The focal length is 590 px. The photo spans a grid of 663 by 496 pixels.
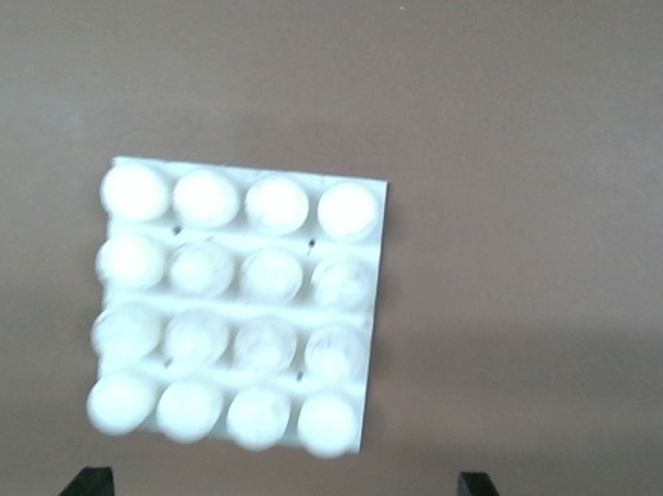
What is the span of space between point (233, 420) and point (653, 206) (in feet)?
0.710

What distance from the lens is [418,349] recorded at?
278 mm

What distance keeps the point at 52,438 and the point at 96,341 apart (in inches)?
2.46

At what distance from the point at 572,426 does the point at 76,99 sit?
28.1cm

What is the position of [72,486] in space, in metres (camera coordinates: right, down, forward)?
(-0.060, 0.055, 0.134)

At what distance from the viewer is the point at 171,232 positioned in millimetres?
279

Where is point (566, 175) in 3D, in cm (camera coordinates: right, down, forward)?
(10.8, -3.3, 27.3)

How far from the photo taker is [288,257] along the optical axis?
0.264 m

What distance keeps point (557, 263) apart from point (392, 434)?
0.112 m

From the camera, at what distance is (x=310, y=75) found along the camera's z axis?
27.6cm

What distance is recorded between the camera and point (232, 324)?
0.279 m

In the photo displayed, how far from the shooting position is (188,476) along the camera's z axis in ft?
0.931

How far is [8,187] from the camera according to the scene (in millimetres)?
282

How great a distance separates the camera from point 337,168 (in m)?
0.277

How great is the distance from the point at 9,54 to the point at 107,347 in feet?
0.483

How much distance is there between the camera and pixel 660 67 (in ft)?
0.884

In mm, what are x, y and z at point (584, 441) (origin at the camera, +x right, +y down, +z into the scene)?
(120, 92, 275)

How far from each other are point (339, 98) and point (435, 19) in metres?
0.056
